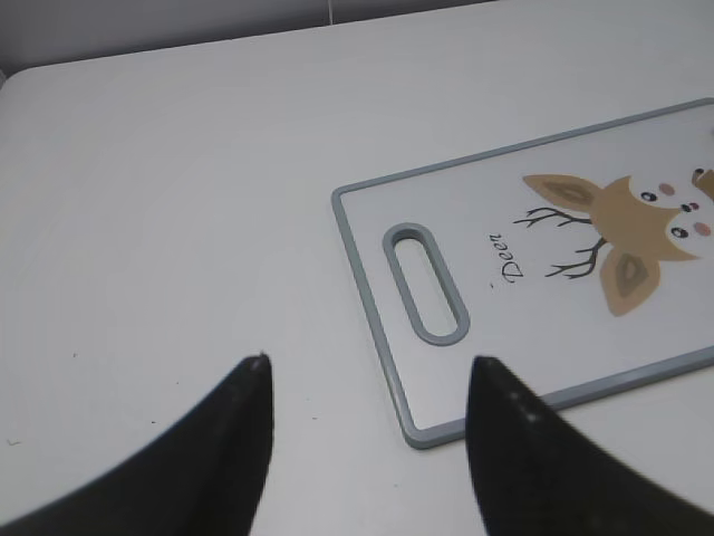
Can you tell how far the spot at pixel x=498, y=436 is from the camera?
That's 9.4 cm.
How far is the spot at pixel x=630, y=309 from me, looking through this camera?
37.7 cm or so.
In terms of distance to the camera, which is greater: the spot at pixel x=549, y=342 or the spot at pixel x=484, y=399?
It would be the spot at pixel x=549, y=342.
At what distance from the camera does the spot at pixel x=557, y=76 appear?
It's about 55.4 cm away.
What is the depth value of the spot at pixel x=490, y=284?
Approximately 40.0 cm.
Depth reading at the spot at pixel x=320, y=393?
Roughly 36.1 cm from the viewpoint.
